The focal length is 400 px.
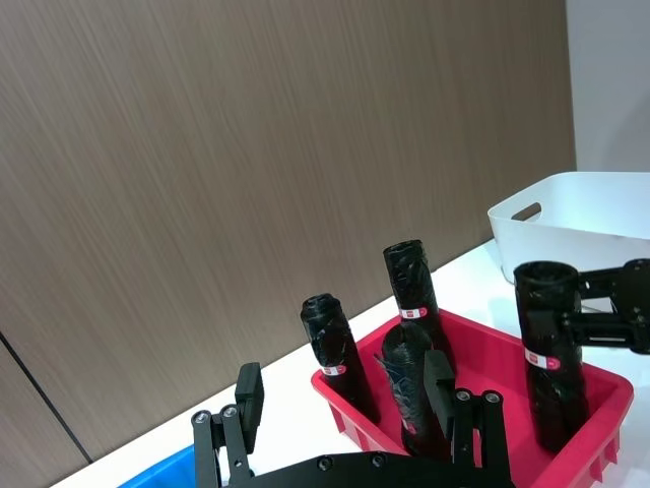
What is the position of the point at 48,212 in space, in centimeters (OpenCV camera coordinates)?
(-31.5, -2.9, 44.8)

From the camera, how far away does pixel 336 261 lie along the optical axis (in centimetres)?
62.5

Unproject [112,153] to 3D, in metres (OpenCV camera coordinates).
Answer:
(-0.252, -0.100, 0.467)

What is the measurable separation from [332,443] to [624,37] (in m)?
0.81

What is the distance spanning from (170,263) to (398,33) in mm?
473

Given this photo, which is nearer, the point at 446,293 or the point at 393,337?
the point at 393,337

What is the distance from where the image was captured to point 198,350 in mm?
549

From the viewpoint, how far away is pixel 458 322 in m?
0.45

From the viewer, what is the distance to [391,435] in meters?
0.41

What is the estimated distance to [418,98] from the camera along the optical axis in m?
0.64

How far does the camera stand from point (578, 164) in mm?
835

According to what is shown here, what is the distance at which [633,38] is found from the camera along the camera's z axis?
67.9 cm

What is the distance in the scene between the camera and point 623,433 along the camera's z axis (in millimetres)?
349

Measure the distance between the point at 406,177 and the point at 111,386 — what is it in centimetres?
52.0

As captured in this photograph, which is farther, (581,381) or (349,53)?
(349,53)

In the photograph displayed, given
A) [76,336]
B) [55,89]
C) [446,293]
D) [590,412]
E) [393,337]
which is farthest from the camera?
[446,293]

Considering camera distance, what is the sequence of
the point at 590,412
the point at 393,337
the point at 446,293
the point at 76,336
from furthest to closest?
the point at 446,293 > the point at 76,336 > the point at 590,412 > the point at 393,337

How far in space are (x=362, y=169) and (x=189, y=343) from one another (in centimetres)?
35.5

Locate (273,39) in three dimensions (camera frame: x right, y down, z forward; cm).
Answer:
(-7.0, -26.3, 52.6)

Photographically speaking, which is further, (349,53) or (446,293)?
(446,293)

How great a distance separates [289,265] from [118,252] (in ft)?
0.75

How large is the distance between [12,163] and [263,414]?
1.336ft

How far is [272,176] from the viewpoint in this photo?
558mm
